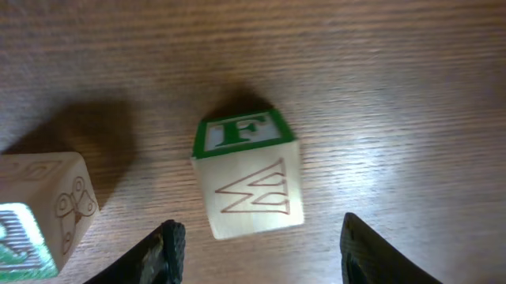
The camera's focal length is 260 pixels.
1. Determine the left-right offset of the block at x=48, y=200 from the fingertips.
left by 0.061 m
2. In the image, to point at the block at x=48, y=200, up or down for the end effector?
up
